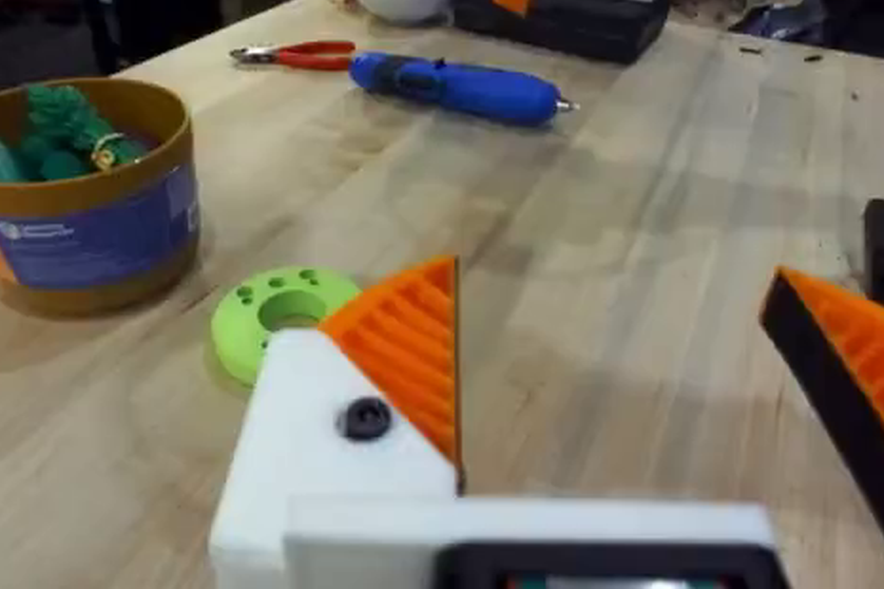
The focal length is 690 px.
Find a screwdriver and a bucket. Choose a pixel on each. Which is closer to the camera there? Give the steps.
Screwdriver: at (455, 88), depth ≈ 64.2 cm
Bucket: at (76, 190), depth ≈ 35.6 cm
Depths: 35.6 < 64.2
Closer: bucket
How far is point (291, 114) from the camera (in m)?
0.649
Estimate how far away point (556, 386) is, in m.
0.385
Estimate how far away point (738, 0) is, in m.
1.145
